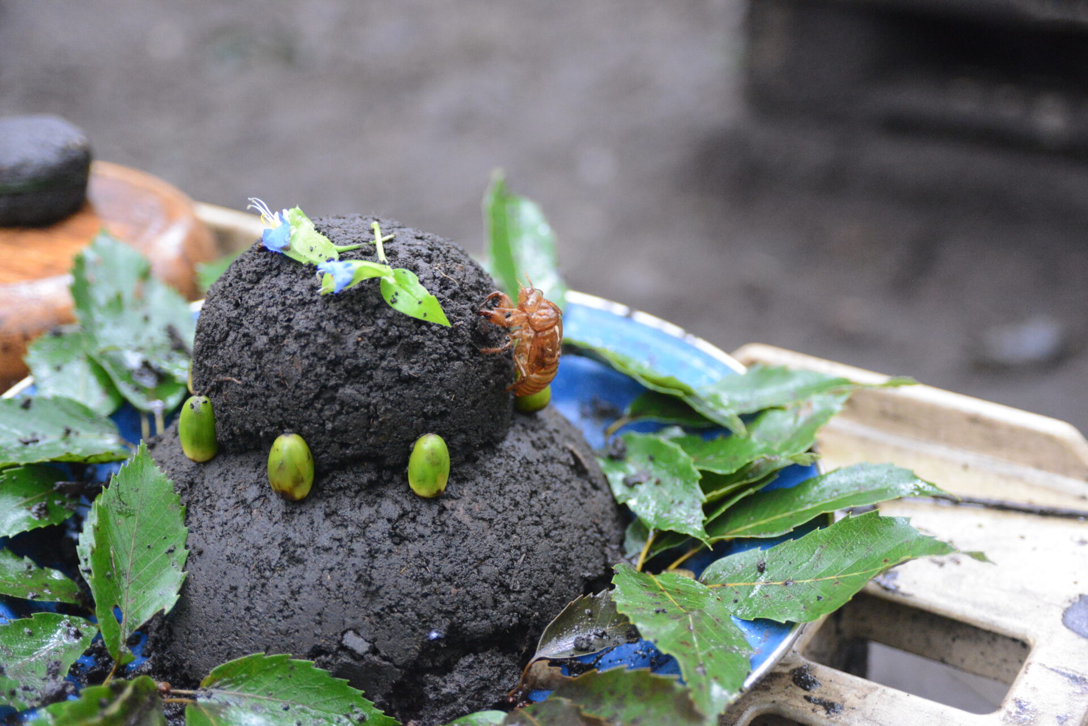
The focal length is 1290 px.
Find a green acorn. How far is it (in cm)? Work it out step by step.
Pixel: (198, 429)
Edges: (195, 397), (200, 461)
Size in pixels = sqrt((200 - 195)^2 + (461 - 397)^2) = 64 px
Physical size ≈ 1.9 cm
Distance from the camera = focal length * physical size / size in pixels = 1290 * 1.9 / 64 = 38.3 cm
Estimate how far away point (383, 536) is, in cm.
36.7
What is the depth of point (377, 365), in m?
0.361
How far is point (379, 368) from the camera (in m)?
0.361
